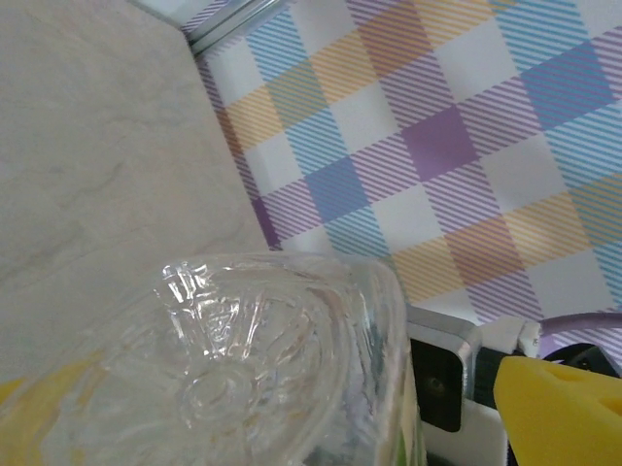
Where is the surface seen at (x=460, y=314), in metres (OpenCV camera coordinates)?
(0.244, 0.126, 0.599)

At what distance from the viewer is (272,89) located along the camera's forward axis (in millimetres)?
656

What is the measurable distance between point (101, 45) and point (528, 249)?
2.035ft

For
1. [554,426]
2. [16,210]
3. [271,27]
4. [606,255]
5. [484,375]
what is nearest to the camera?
[554,426]

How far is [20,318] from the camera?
260 mm

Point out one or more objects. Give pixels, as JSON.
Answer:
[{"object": "held bottle", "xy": [273, 369]}]

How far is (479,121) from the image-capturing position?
555mm

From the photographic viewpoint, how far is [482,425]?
0.148 metres

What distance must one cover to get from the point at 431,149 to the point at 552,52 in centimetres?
19.6

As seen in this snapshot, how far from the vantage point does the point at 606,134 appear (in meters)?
0.501

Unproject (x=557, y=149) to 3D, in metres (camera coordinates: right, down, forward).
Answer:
(0.350, -0.117, 0.524)

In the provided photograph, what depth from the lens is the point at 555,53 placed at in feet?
1.674

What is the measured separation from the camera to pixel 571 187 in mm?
523

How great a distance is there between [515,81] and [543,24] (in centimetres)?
7.6

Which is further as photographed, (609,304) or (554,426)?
(609,304)

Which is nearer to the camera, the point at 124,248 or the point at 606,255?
the point at 124,248

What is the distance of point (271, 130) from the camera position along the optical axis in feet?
2.189

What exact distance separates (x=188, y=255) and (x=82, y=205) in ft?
0.426
